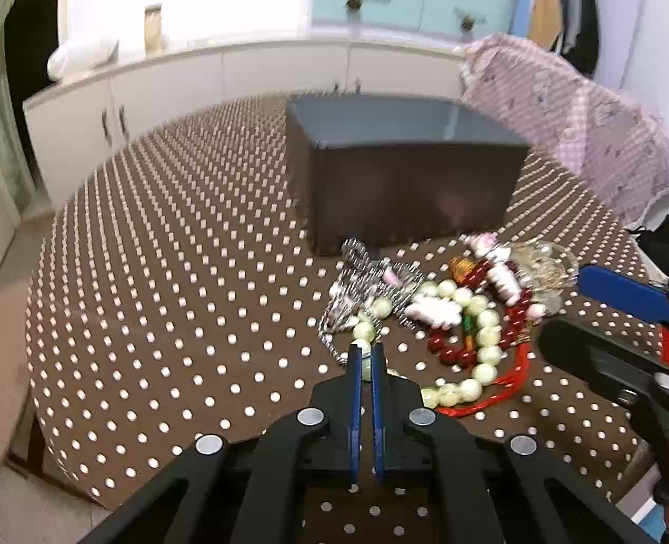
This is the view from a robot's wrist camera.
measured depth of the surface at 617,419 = 0.11 meters.
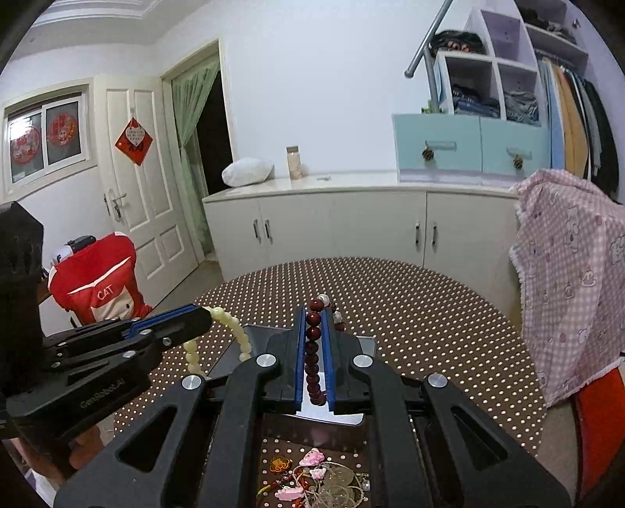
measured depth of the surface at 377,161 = 1.25 meters.
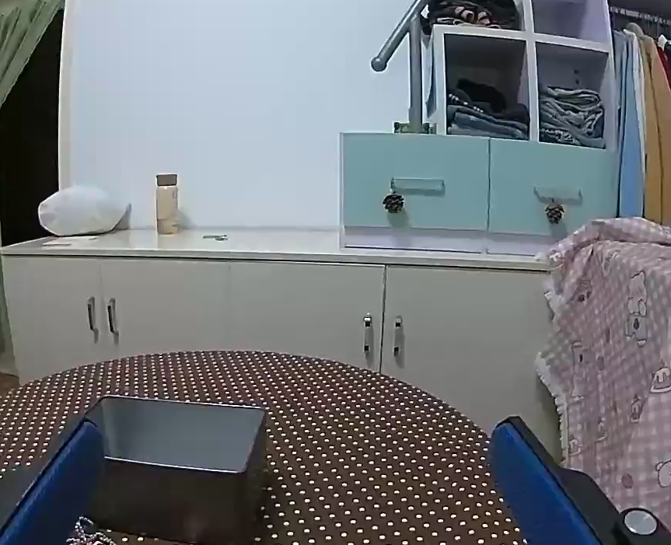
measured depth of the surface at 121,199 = 1.62 meters.
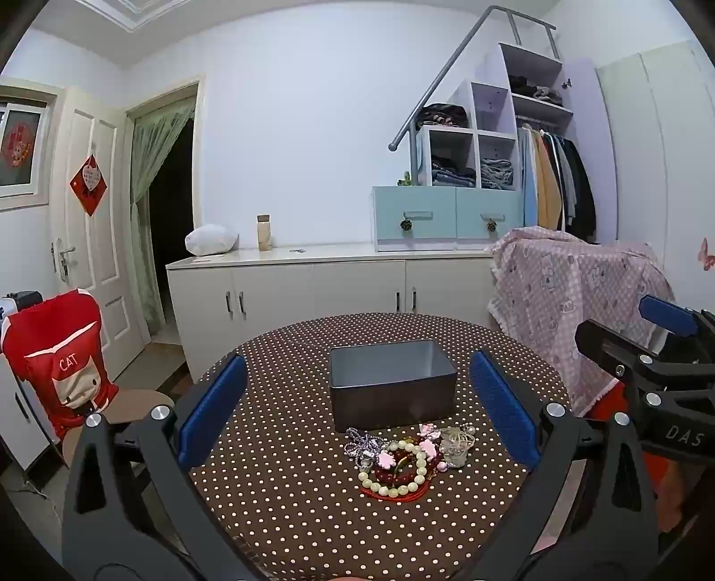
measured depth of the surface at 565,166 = 1.04 meters.
